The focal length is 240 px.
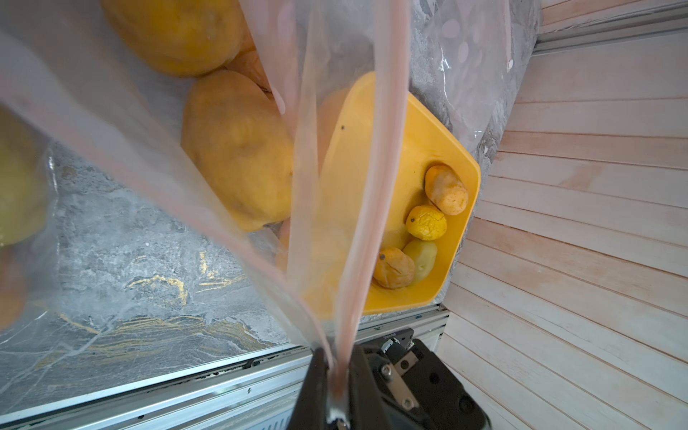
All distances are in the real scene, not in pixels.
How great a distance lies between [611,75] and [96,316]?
0.940 metres

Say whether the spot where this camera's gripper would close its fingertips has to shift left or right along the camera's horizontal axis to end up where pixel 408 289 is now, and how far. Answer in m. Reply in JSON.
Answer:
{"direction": "right", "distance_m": 0.131}

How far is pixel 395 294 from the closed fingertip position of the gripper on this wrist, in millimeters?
331

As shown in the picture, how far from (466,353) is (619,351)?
0.309m

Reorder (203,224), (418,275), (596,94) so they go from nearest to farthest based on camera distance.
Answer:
(203,224) → (418,275) → (596,94)

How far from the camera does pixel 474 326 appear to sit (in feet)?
2.237

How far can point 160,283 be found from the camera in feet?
0.726

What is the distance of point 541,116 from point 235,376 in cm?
83.2

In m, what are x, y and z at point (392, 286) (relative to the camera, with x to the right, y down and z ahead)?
(0.088, 0.101, 0.389)

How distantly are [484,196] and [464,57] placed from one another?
0.393 metres

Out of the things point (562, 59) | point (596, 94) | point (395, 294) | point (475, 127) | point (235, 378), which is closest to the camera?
point (235, 378)

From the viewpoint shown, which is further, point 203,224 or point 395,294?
point 395,294

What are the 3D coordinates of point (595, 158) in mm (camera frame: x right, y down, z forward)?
(578, -129, 538)

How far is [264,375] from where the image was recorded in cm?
33.1

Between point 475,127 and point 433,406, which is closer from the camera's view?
point 433,406

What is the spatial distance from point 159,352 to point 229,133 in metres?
0.222

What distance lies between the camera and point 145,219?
200mm

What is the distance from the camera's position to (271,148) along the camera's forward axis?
0.159 meters

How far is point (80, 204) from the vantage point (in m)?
0.174

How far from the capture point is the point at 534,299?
59.2 cm

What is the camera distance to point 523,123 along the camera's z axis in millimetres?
633

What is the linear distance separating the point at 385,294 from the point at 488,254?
1.459ft

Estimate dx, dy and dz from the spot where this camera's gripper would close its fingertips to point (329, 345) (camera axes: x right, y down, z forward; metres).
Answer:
(-0.004, 0.000, 0.008)

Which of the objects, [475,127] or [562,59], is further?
[562,59]

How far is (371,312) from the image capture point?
33.1cm

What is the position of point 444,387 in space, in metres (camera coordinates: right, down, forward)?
(0.068, 0.100, 0.154)

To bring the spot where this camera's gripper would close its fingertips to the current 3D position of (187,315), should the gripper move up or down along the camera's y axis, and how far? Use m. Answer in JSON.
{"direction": "down", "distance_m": 0.041}
